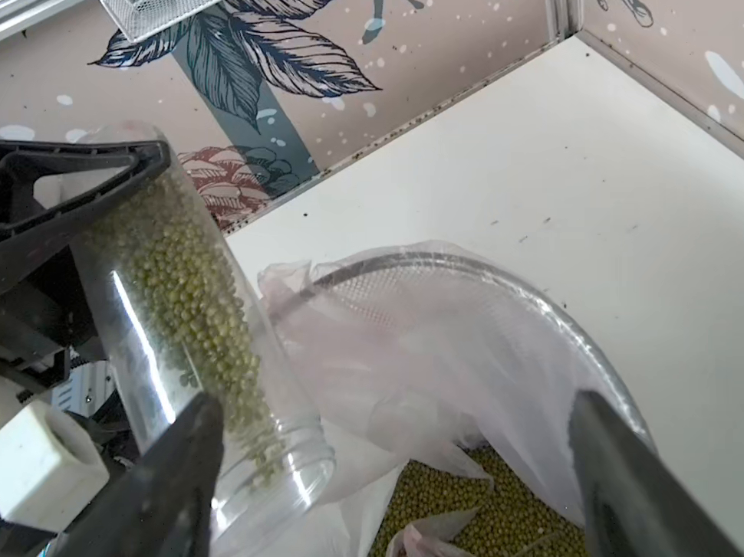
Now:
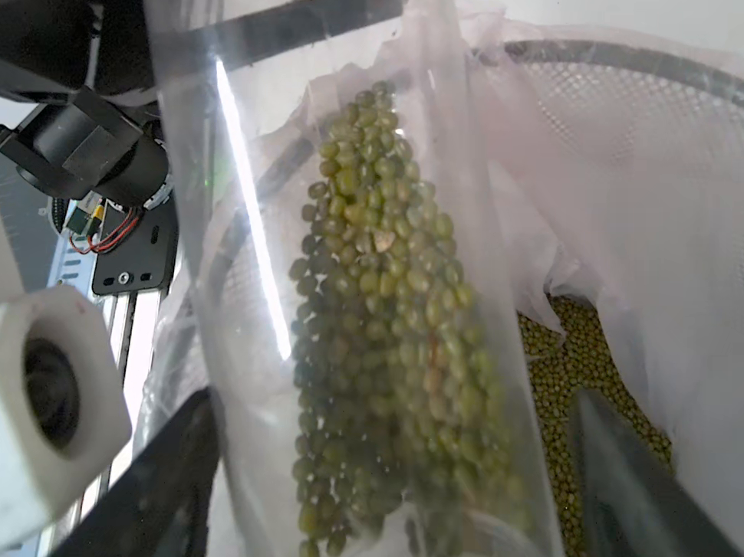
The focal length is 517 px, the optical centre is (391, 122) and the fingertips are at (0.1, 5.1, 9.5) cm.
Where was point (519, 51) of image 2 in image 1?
[327, 281]
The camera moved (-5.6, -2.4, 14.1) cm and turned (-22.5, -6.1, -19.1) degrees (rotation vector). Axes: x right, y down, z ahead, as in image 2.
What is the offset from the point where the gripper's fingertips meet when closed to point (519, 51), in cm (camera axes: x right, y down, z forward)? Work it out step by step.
In image 1: (327, 281)
Lens distortion: small
Corrected for the turn = (327, 281) rotated by (22.5, 6.1, 19.1) degrees = (370, 57)
Parallax in x = 370 - 519 = -149 px
Pixels from centre = 370 - 391 = -21 px
Depth = (focal length * move right - pixels from centre * move ahead) / parallax = (517 * (-5.6) - (-21) * 14.1) / (-149) = (-2895.2 - (-296.1)) / (-149) = -2599.1 / (-149) = 17.4 cm
Right of the camera ~ 4.3 cm
Down from the camera ~ -2.2 cm
Offset = (right, down, depth) - fingertips = (4.3, -2.2, 17.4) - (0.1, 5.1, 9.5) = (4.2, -7.3, 7.9) cm
Between the fingers? no
